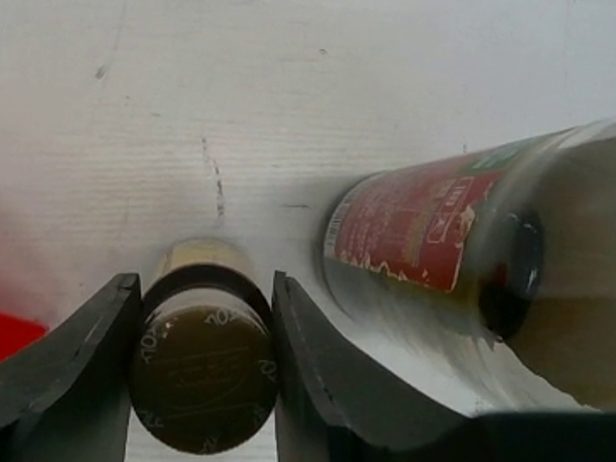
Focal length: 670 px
Estimate the distance from the camera to the larger red-labelled bottle at (506, 248). Roughly is fine. Reply in plain English. Answer: I'd say 122 millimetres.
Estimate the distance from the camera to the slim yellow-labelled bottle at (204, 379). Roughly is fine. Reply in plain English. Answer: I'd say 121 millimetres.
Estimate the distance from the camera to the surface at (438, 119). Roughly is fine. Reply in plain English. Answer: I'd say 289 millimetres.
